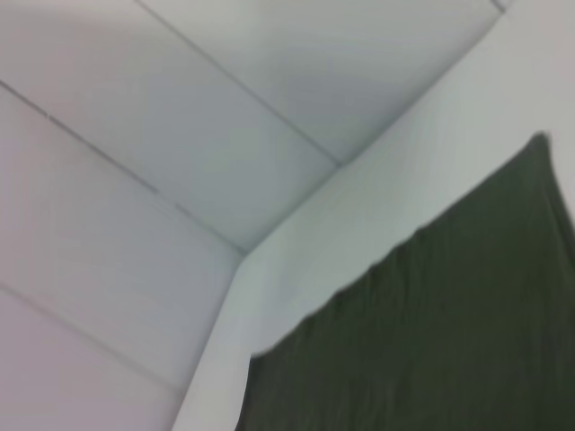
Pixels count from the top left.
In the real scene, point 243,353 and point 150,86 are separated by 544 millimetres, point to point.
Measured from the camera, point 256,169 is 1140 millimetres away.
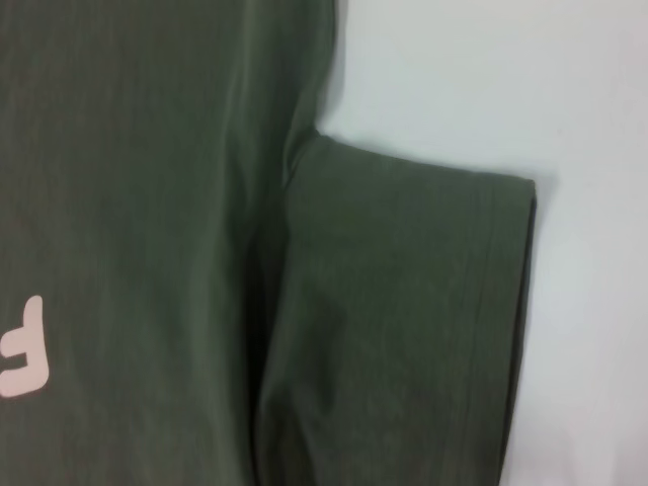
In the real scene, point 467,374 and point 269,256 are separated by 94 millimetres, point to point.
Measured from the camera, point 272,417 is 243 millimetres away.
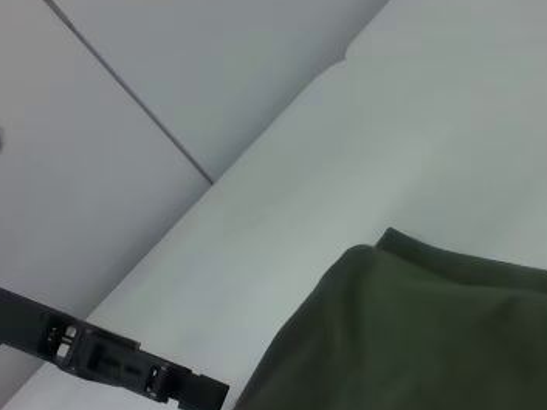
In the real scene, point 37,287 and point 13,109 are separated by 148 millimetres, point to point.
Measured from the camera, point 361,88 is 749 millimetres away.
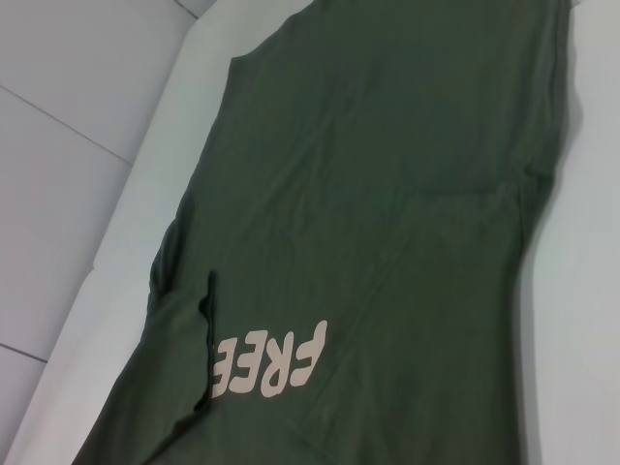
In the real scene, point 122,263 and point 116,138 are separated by 336 millimetres, point to point.
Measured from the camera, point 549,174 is 339 millimetres away.
